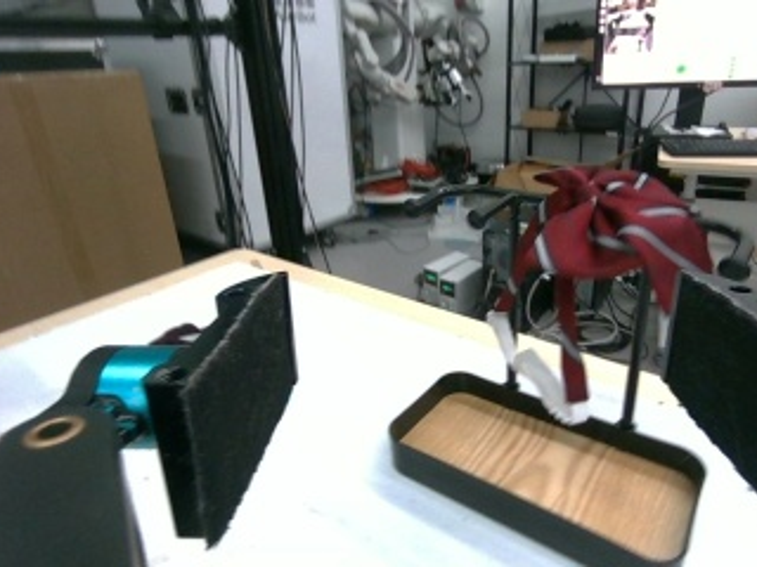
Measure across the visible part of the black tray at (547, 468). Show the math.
Physical size ~ 20.4 cm
Edge pixels: (393, 422), (692, 527)
Apparent size = sqrt((692 - 393)**2 + (527 - 422)**2) = 317 px
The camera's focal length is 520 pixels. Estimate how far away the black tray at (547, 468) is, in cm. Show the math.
Depth = focal length * physical size / apparent size = 520 * 20.4 / 317 = 33.5 cm
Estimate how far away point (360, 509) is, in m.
0.343
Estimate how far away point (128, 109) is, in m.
1.788
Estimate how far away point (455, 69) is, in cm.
293.2
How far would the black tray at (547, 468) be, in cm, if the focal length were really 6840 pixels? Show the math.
Depth = focal length * physical size / apparent size = 6840 * 20.4 / 317 = 440.2 cm
